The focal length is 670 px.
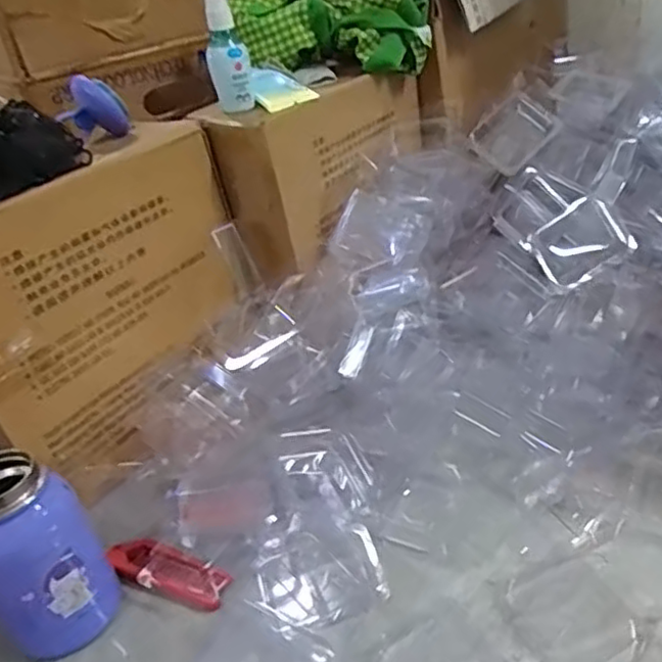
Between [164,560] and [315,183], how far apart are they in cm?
38.4

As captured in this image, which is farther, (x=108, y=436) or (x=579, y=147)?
(x=579, y=147)

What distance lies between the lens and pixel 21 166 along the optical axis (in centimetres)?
56.2

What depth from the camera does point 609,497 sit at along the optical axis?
513 millimetres

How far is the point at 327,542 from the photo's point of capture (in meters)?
0.525

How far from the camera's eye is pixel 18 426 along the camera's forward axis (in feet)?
1.873

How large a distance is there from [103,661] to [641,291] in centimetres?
56.8

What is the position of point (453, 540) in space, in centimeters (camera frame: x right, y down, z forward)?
(9.7, 16.5, 52.1)

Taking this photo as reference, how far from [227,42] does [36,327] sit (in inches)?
12.36

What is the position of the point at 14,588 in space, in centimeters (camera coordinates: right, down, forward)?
(-19.9, 16.5, 45.9)

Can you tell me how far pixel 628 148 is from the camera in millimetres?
705

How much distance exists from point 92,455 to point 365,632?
11.90 inches

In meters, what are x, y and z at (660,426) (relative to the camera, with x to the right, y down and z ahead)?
(0.292, 0.085, 0.563)

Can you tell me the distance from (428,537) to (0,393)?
35.1 cm

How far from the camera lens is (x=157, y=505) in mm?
591

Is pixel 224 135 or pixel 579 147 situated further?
pixel 579 147

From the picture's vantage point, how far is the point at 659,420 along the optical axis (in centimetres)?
56.8

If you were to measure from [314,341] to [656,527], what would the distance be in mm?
334

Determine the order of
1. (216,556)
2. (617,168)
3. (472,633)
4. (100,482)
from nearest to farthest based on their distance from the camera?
(472,633) < (216,556) < (100,482) < (617,168)

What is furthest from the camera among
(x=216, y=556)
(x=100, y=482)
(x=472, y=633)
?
(x=100, y=482)

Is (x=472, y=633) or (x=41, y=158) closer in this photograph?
(x=472, y=633)

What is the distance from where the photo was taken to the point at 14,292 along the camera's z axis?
0.542 m

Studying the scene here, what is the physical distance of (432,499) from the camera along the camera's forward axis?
557 millimetres
